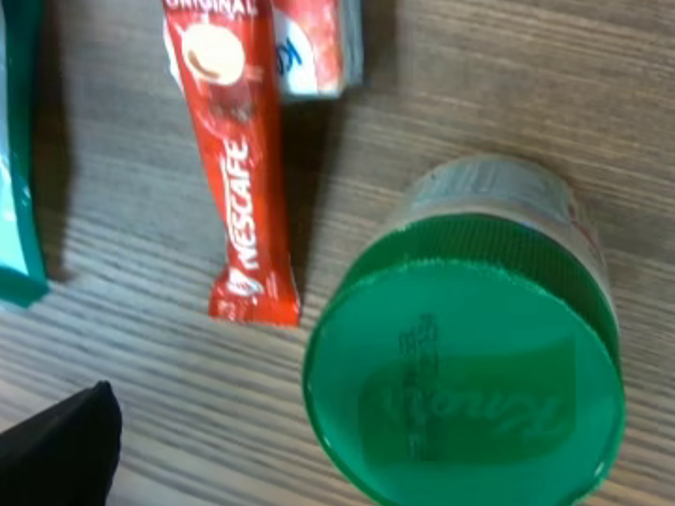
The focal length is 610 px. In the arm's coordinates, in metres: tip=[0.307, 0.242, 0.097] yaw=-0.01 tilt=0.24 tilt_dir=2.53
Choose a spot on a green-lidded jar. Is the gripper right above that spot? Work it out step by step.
Green-lidded jar: at (465, 403)
Where the gripper would land: (436, 341)
Offset right in the image ≈ 0.005 m
Offset up in the image ≈ -0.013 m
Image right, in the arm's axes = (cos(yaw), sin(yaw)) = (cos(-0.01), sin(-0.01)) = (1.000, -0.010)
Image up, in the arm's axes = (-sin(yaw), cos(yaw)) = (0.010, 1.000)
Move = offset right × image right + offset up × image up = 0.005 × (1.000, -0.010) + (-0.013) × (0.010, 1.000) = (0.005, -0.013) m
Goal = tip + move = (0.307, 0.242) + (0.005, -0.013) = (0.312, 0.229) m
Length of the move = √(0.005² + (-0.013)²) = 0.014 m
Lined up (within 0.02 m)? 0.014 < 0.02, so yes
